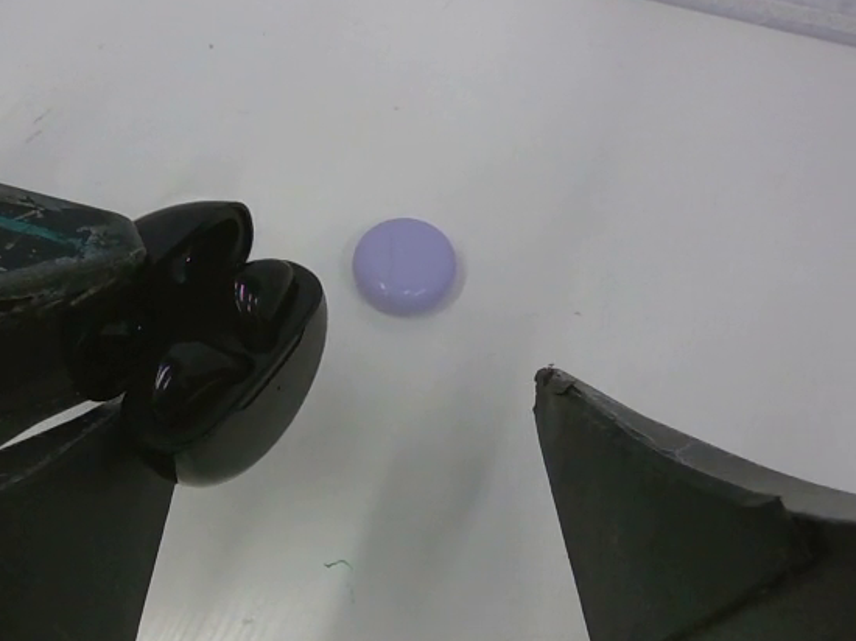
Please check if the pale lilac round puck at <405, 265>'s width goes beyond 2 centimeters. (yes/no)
yes

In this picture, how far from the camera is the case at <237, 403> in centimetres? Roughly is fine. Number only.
11

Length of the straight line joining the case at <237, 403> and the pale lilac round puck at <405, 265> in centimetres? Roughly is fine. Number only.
18

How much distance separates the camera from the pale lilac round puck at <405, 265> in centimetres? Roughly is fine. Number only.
28

